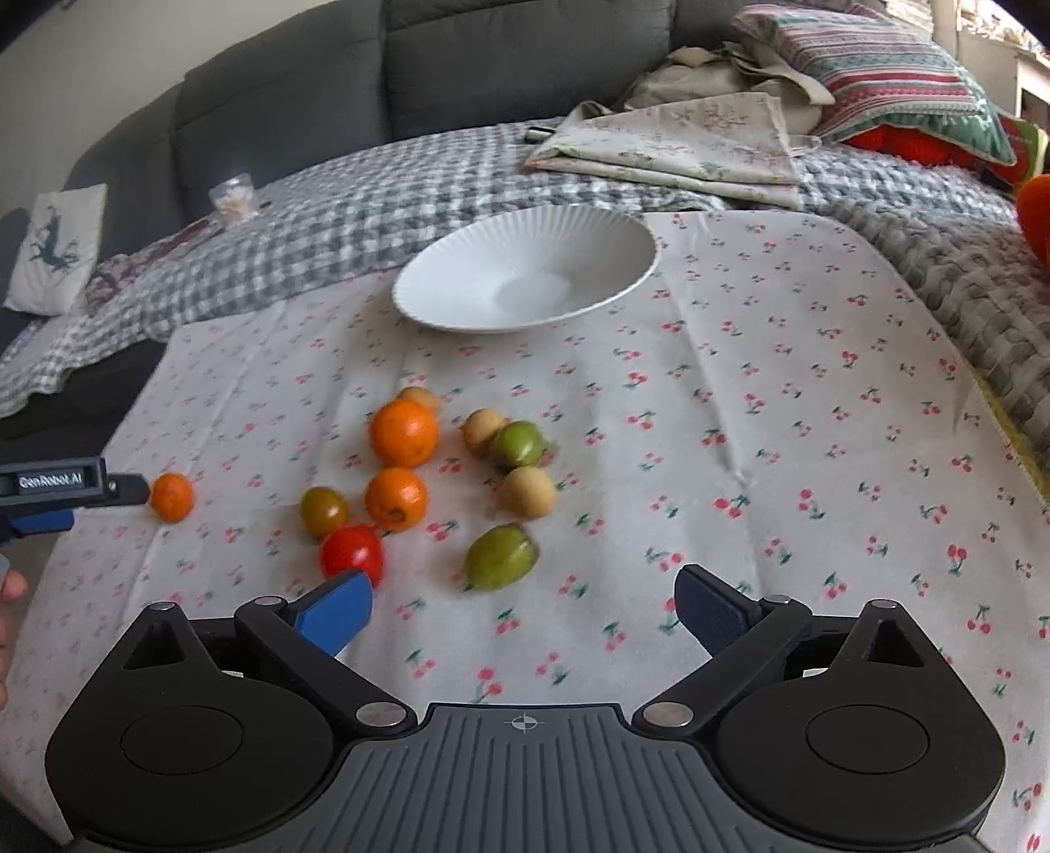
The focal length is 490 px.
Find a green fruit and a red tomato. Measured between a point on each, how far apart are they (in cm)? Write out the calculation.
Green fruit: pixel (501, 557), depth ≈ 22.0 cm
Red tomato: pixel (350, 553), depth ≈ 22.5 cm
Difference in the image plane ≈ 7.4 cm
Depth difference = 22.5 - 22.0 = 0.5 cm
Total distance = √(difference in the image plane² + depth difference²) = √(7.4² + 0.5²) = 7.4 cm
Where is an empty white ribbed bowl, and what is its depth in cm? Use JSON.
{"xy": [473, 262], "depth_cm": 42.7}
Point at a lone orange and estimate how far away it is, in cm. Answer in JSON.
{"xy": [171, 496], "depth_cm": 29.1}
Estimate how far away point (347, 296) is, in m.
0.47
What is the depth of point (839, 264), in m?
0.33
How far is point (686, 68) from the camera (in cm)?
59.5
